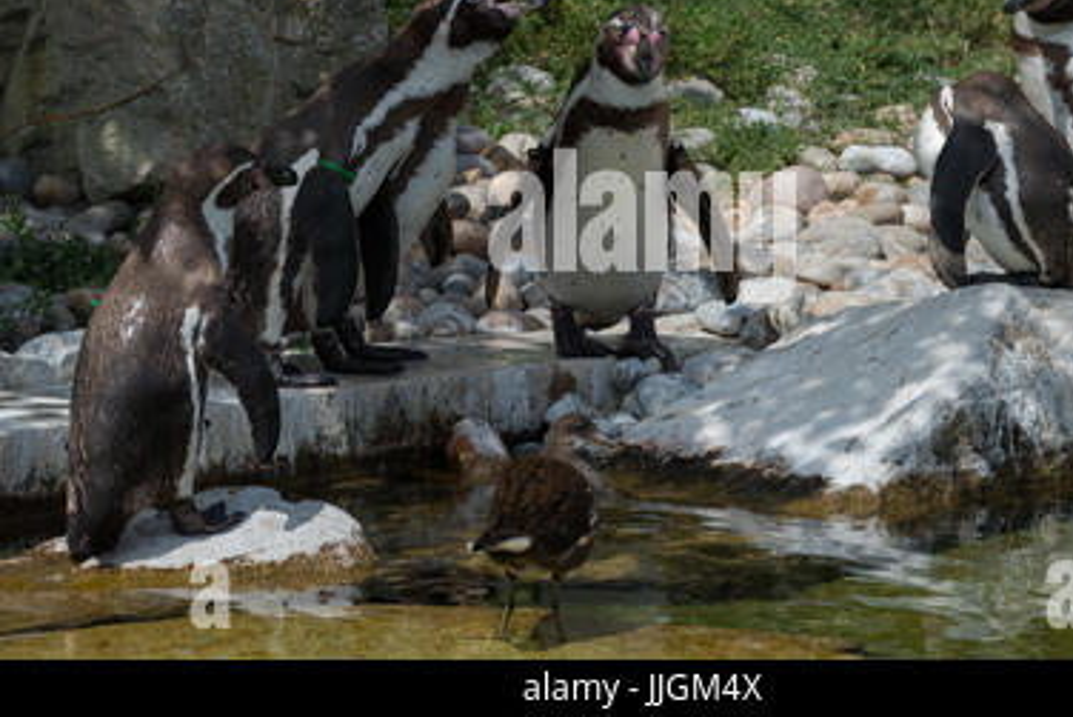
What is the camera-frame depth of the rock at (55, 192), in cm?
913.3
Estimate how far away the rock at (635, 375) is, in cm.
710.2
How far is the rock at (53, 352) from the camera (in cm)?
691.4
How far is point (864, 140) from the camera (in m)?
10.23
